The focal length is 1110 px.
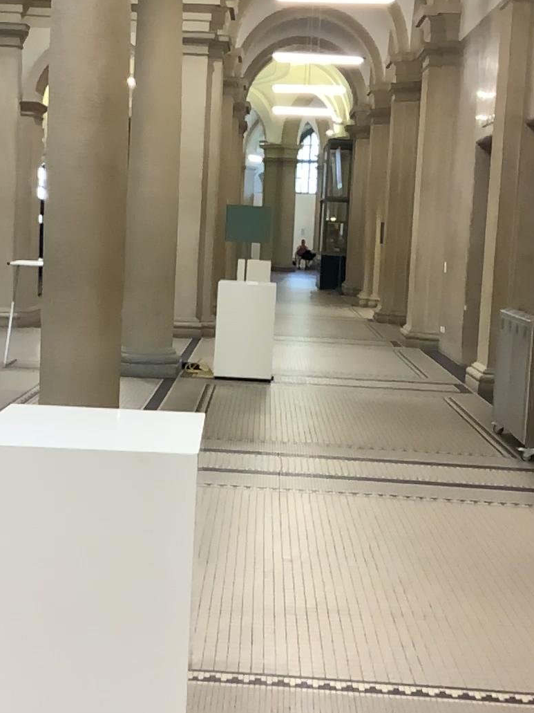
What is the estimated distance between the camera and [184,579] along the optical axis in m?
2.84

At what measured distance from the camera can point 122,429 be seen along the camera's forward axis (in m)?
2.89

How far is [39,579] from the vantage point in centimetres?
282

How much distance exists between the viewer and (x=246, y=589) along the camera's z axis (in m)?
4.77
